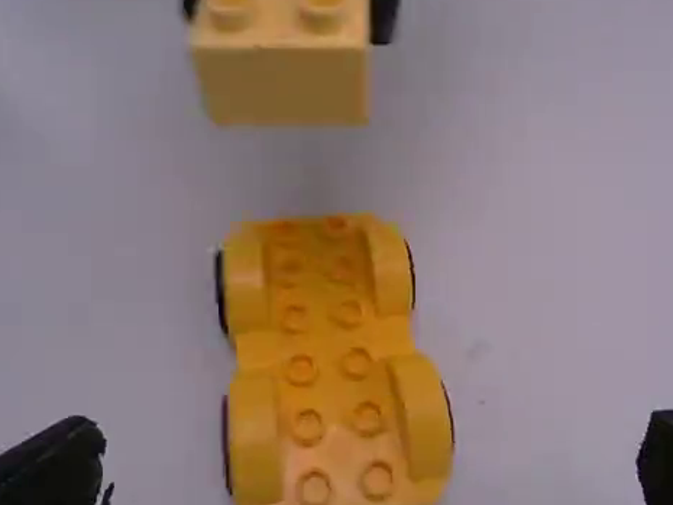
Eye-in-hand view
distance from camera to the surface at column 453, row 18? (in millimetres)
305 mm
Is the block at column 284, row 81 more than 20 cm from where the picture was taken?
no
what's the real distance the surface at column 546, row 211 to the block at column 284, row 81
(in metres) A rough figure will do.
0.16 m
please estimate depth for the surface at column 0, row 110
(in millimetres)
245 mm
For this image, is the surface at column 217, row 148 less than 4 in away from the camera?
no
